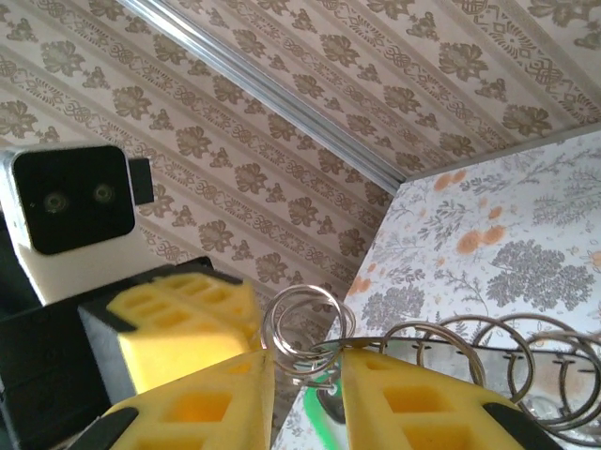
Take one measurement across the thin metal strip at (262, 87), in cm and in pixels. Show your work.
Physical size ≈ 5.1 cm
Edge pixels: (256, 97), (270, 77)
Apparent size = √((270 - 256)² + (97 - 77)²) = 24 px
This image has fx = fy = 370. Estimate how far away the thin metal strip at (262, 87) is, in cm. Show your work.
Depth = focal length · physical size / apparent size = 370 · 5.1 / 24 = 78.6 cm
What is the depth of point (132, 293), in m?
0.14
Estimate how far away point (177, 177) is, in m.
0.73
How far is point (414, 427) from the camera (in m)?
0.06
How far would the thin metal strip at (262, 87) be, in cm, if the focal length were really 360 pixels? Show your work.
Depth = focal length · physical size / apparent size = 360 · 5.1 / 24 = 76.5 cm
